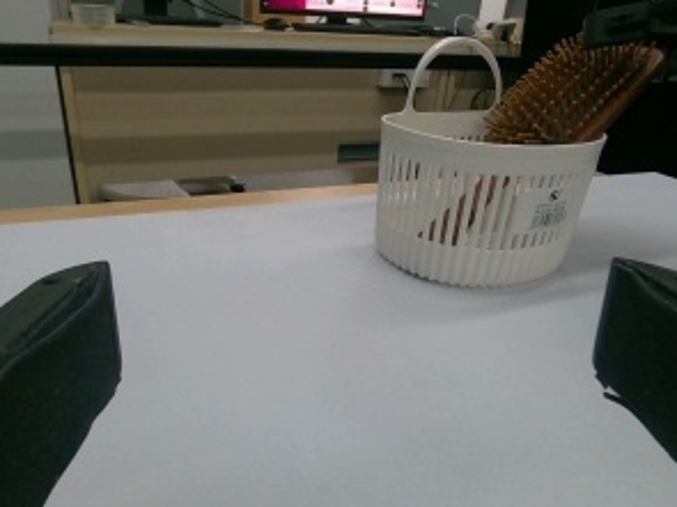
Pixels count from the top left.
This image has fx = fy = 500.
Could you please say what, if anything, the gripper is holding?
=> The gripper isn't holding anything; its fingers are apart with nothing between them.
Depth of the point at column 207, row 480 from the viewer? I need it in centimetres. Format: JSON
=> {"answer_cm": 19.0}
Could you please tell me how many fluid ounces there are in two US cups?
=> There are 16 US fluid ounces in two US cups.
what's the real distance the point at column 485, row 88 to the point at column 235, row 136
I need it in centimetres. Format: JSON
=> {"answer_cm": 83.6}
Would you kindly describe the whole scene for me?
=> A white plastic basket with a handle stands on a white tabletop, with a brown paddle hairbrush sticking out of it. Two dark gripper fingers are visible at the left and right edges. Behind the table is a desk with a lit monitor on it.
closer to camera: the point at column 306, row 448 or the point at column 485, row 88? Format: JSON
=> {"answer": "point at column 306, row 448"}
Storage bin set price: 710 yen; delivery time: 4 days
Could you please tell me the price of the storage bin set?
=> 710 yen
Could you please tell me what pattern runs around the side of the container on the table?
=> Narrow vertical slots
